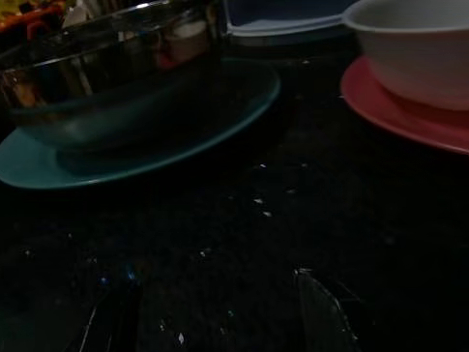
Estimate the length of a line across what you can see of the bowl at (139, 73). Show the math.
True size ~ 12.2 cm
Edge pixels: (11, 116), (218, 47)
Size in the image = sqrt((218 - 11)**2 + (116 - 47)**2) = 218 px
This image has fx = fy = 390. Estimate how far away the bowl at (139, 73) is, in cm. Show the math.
Depth = focal length * true size / size in the image = 390 * 12.2 / 218 = 21.8 cm
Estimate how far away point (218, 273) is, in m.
0.159
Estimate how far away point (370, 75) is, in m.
0.234
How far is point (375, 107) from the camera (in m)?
0.203
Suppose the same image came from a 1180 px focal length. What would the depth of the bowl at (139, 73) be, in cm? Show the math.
Depth = focal length * true size / size in the image = 1180 * 12.2 / 218 = 66.0 cm
